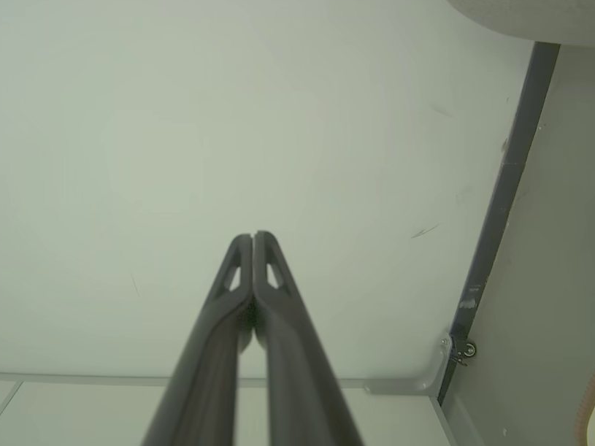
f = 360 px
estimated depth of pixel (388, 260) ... 90.0 centimetres
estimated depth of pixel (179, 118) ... 68.3 centimetres
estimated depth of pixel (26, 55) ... 58.7 centimetres
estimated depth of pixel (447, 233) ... 88.1 centimetres
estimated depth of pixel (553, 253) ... 74.2 centimetres
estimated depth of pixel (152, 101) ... 66.1 centimetres
